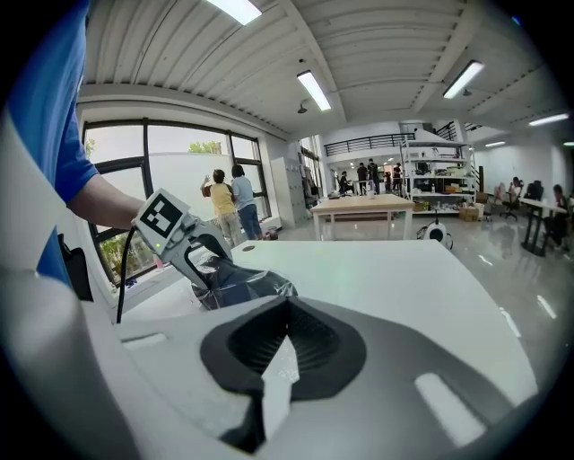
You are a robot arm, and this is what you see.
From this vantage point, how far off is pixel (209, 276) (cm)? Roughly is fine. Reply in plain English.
In camera coordinates, pixel (209, 276) has a depth of 23 cm.
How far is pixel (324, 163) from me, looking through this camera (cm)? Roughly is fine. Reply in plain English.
Pixel (324, 163) is at a depth of 471 cm.
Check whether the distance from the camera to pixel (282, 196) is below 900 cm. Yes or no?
yes
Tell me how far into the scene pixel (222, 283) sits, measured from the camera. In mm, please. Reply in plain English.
Seen from the camera, pixel (222, 283) lies at a depth of 213 mm.
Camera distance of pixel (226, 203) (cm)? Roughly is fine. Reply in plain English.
The depth of pixel (226, 203) is 197 cm.
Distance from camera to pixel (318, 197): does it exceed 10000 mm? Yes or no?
no
